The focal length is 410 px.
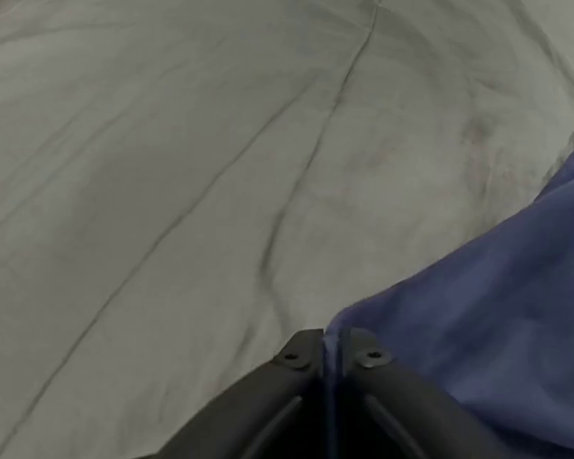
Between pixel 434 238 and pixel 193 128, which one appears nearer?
pixel 434 238

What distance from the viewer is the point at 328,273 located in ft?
0.53

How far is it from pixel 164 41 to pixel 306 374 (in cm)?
23.7

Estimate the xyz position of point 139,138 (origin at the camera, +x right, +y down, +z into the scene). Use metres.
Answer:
(-0.076, -0.044, 0.195)

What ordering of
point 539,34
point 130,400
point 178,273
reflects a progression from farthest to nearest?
point 539,34 → point 178,273 → point 130,400

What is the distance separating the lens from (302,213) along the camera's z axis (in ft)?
0.58

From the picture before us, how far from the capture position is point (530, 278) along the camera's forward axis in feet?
0.52

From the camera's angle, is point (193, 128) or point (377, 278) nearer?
point (377, 278)

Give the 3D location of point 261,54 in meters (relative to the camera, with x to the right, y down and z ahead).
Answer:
(-0.018, -0.109, 0.239)

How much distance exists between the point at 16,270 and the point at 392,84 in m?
0.23

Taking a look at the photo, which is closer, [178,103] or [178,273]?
[178,273]

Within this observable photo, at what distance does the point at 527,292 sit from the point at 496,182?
0.07 m

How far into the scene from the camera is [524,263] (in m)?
0.16

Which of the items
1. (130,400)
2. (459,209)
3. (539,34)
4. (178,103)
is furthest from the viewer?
(539,34)

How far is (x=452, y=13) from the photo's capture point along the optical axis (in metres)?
0.29

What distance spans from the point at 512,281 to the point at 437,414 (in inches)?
4.41

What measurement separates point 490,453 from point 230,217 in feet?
0.45

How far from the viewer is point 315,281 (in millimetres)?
159

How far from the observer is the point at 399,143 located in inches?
8.00

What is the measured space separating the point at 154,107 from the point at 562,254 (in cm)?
22.2

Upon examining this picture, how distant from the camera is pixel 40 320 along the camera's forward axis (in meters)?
0.14

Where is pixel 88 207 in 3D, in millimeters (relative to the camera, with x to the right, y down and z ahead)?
(-89, -8, 171)

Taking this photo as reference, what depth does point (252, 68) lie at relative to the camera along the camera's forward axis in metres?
0.23
